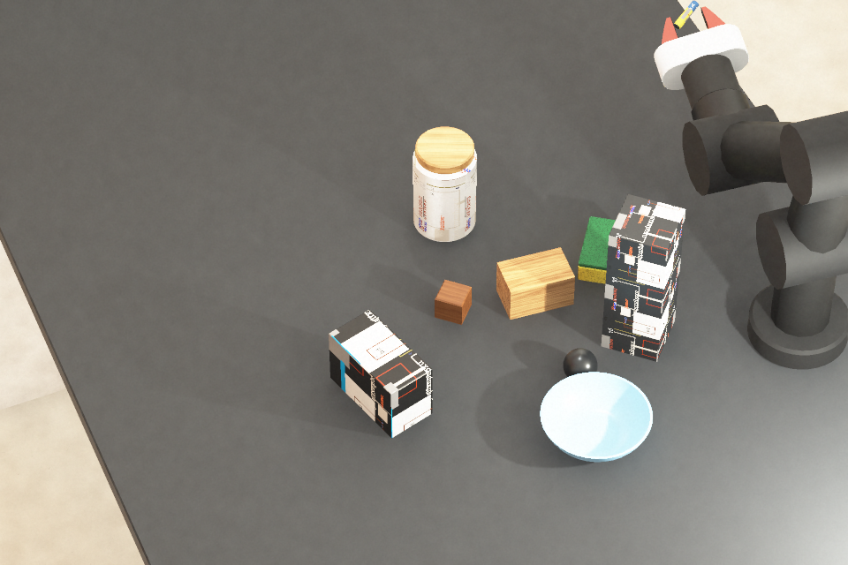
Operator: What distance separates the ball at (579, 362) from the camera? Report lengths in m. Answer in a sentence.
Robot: Measured from the camera, the ball at (579, 362) is 3.37 meters away.
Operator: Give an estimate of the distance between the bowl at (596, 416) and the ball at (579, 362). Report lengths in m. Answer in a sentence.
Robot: The ball at (579, 362) lies at a distance from the bowl at (596, 416) of about 0.07 meters.
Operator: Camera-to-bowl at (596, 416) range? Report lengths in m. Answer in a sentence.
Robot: Measured from the camera, the bowl at (596, 416) is 3.36 meters away.
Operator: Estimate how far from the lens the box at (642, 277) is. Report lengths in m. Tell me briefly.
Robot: The scene depth at the box at (642, 277) is 3.32 meters.
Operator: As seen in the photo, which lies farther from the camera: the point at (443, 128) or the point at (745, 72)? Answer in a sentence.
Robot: Depth comparison of the point at (443, 128) and the point at (745, 72): the farther is the point at (745, 72).
